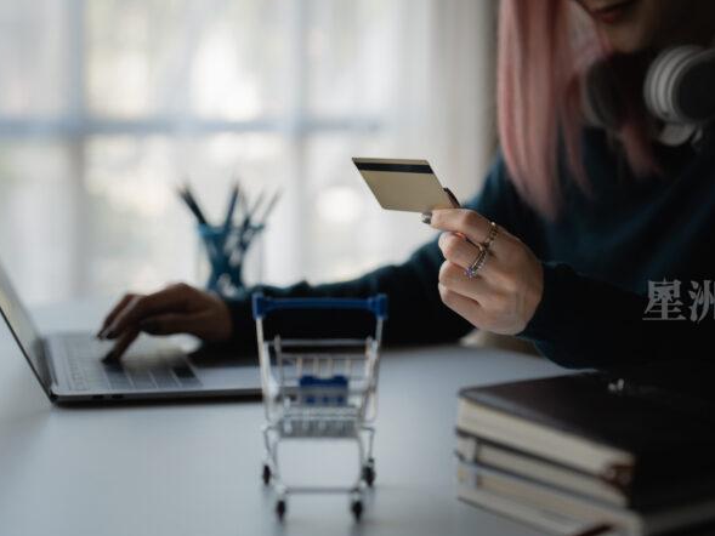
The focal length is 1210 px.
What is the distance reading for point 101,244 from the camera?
118 inches

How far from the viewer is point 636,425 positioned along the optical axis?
2.51 feet

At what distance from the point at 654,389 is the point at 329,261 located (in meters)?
2.55

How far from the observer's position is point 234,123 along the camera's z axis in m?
3.14

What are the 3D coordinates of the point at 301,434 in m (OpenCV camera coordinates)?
(-0.04, 0.11, 0.79)

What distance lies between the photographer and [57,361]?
130cm

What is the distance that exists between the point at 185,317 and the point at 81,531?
57 cm

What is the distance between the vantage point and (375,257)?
341cm

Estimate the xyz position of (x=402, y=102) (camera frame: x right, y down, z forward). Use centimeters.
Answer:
(12, -46, 338)

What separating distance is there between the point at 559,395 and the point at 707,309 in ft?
1.32

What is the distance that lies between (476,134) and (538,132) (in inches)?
75.3

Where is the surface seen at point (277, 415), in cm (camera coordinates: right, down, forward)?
(-5, 10, 81)

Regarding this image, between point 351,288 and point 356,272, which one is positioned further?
point 356,272

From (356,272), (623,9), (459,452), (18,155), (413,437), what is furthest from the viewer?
(356,272)

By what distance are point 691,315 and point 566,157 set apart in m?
0.47

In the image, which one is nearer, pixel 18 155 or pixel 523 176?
pixel 523 176

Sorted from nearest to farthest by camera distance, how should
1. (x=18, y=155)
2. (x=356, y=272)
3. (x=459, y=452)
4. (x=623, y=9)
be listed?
(x=459, y=452) → (x=623, y=9) → (x=18, y=155) → (x=356, y=272)

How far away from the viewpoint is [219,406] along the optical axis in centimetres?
114

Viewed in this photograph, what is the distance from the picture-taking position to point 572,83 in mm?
1559

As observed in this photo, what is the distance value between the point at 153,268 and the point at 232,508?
7.44 ft

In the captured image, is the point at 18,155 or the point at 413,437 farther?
the point at 18,155

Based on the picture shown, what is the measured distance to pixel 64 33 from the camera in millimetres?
2812

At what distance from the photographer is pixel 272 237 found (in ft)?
10.8
